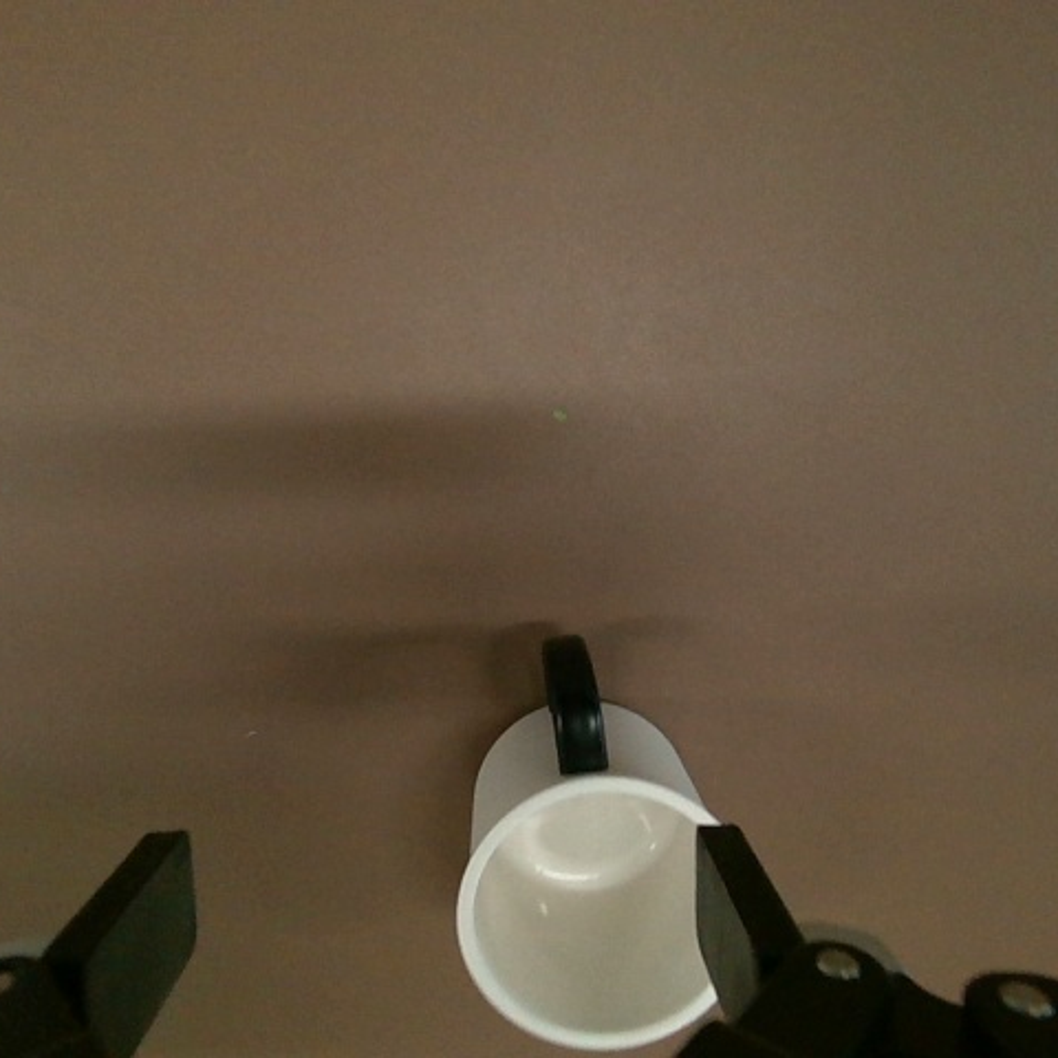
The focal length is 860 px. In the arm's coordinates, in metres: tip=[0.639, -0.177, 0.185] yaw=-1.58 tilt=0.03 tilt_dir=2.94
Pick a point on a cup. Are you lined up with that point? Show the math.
Cup: at (576, 902)
Where the gripper would land: (473, 612)
Error right in the picture ≈ 0.041 m
Error up in the picture ≈ -0.120 m
Picture right, in the arm's axes = (cos(yaw), sin(yaw)) = (cos(-1.58), sin(-1.58)) = (-0.009, -1.000)
Picture up, in the arm's axes = (-sin(yaw), cos(yaw)) = (1.000, -0.009)
Move = error right * picture right + error up * picture up = 0.041 * (-0.009, -1.000) + (-0.120) * (1.000, -0.009) = (-0.120, -0.040) m
New position = tip + move = (0.639, -0.177) + (-0.120, -0.040) = (0.519, -0.217) m
Length of the move = sqrt((-0.120)^2 + (-0.040)^2) = 0.126 m
Lined up (within 0.02 m)? 0.126 >= 0.02, so no
